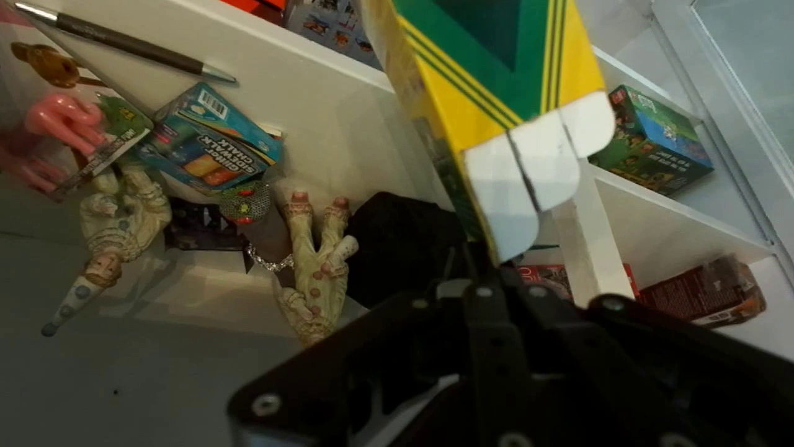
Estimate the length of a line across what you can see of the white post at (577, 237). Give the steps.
True size ≈ 5.0 cm
Edge pixels: (558, 243), (611, 227)
Size in the image = √((611 − 558)² + (243 − 227)²) = 55 px
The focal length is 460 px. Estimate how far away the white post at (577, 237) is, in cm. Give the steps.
Depth = focal length × true size / size in the image = 460 × 5.0 / 55 = 41.8 cm
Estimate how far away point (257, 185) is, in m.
0.441
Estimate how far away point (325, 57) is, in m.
0.353
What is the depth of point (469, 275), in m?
0.146
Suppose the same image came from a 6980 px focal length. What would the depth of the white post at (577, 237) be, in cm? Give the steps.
Depth = focal length × true size / size in the image = 6980 × 5.0 / 55 = 634.5 cm
